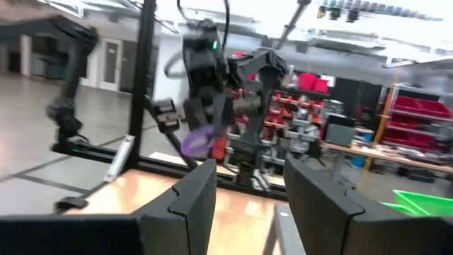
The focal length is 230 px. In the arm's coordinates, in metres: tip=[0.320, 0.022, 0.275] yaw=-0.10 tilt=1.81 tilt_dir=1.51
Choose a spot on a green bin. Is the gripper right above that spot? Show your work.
Green bin: pixel (429, 205)
Going straight down, the gripper lands: below the image
Gap right in the image ~ 0.284 m
Gap up in the image ~ 0.191 m
Image right, in the arm's axes = (cos(yaw), sin(yaw)) = (cos(-0.10), sin(-0.10)) = (0.995, -0.100)
Image up, in the arm's axes = (-sin(yaw), cos(yaw)) = (0.100, 0.995)
Move = gap right * image right + gap up * image up = 0.284 * (0.995, -0.100) + 0.191 * (0.100, 0.995) = (0.302, 0.162) m
New position = tip + move = (0.320, 0.022) + (0.302, 0.162) = (0.622, 0.184) m
Length of the move = sqrt(0.302**2 + 0.162**2) = 0.343 m
Lined up (within 0.02 m)? 0.343 >= 0.02, so no
